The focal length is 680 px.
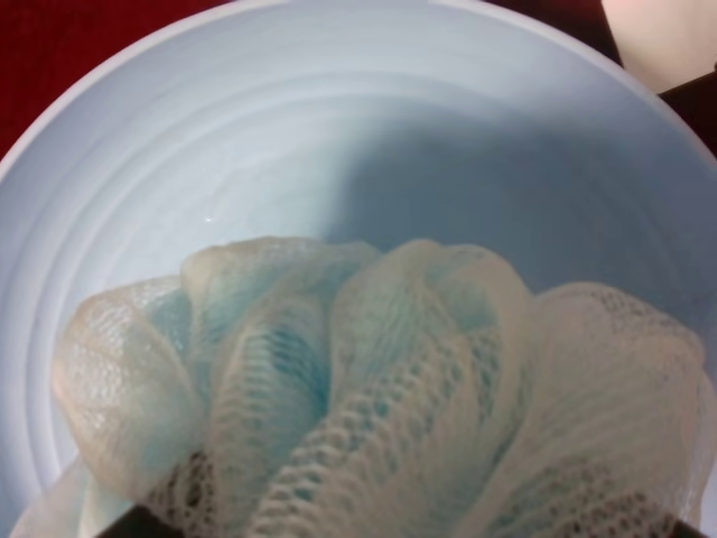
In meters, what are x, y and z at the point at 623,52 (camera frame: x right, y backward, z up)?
(0.074, -0.192, 0.059)

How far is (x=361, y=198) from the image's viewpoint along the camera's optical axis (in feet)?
0.66

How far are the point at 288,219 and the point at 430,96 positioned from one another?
0.05 meters

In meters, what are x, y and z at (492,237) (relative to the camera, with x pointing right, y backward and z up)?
(0.039, -0.196, 0.008)

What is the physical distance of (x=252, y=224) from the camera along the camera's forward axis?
0.20m

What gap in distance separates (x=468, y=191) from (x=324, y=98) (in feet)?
0.16

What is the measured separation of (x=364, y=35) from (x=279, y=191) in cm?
5.1

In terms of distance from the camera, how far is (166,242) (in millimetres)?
209

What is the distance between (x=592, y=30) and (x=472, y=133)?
43 mm

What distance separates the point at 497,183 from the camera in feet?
0.64

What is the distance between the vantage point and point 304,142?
200mm

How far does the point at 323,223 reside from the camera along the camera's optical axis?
0.20 m

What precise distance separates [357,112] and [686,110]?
9.2 cm

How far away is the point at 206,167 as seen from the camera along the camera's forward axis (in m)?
0.20

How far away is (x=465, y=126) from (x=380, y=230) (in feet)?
0.13

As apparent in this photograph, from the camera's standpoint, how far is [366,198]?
200 mm

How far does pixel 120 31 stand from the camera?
0.20 meters

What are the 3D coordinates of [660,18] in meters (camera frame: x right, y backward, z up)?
(0.084, -0.190, 0.068)
